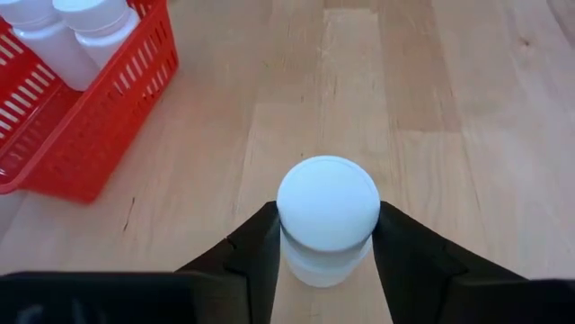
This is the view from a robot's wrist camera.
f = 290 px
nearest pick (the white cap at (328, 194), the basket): white cap
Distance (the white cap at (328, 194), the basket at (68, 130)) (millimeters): 138
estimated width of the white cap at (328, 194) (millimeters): 37
